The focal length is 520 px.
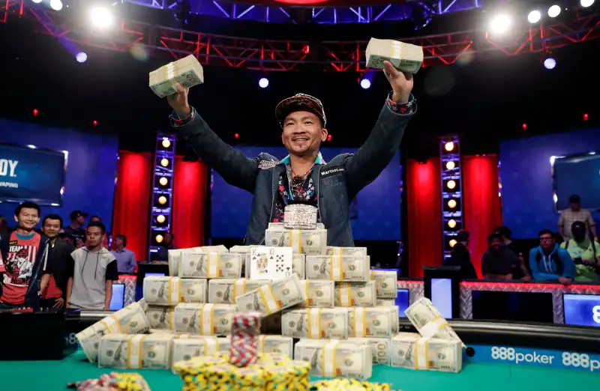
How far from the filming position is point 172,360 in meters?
2.09

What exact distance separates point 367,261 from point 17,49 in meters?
8.22

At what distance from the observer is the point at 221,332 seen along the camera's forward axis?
2.25 m

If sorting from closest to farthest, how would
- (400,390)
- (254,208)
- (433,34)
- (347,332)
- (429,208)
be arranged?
(400,390), (347,332), (254,208), (433,34), (429,208)

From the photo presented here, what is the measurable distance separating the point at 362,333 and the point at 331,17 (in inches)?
371

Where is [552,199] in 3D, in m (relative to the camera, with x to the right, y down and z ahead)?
(4.75, 0.08, 9.84)

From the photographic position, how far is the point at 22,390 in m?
1.78

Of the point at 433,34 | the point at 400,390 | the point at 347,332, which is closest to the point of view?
the point at 400,390

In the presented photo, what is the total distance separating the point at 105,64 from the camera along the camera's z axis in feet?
31.8

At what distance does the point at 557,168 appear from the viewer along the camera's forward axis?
9.79 meters

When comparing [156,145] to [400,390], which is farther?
[156,145]

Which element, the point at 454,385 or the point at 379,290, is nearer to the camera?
the point at 454,385

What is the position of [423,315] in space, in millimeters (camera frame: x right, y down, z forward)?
(568, 554, 2406)

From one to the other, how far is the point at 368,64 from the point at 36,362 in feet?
6.46

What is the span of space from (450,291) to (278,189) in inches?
146

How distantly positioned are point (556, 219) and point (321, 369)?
9021mm

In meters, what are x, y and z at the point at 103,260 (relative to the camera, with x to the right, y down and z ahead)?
(-1.90, 0.63, 5.06)

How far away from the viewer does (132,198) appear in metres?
11.1

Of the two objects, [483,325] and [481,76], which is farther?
[481,76]

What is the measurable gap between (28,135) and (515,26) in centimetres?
866

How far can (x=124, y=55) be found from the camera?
9602 mm

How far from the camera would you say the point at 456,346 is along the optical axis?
2129 millimetres

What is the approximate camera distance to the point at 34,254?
4340 millimetres
